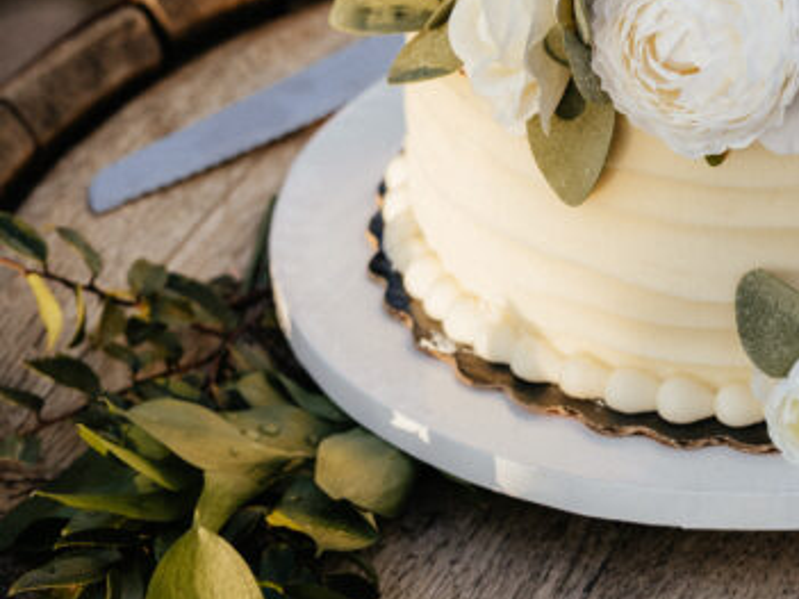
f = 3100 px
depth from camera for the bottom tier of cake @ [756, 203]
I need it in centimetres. 85.6 cm
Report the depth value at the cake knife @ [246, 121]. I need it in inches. 42.5 in
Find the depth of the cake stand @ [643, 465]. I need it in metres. 0.868 m
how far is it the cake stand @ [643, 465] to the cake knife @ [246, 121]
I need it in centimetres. 27.2 cm
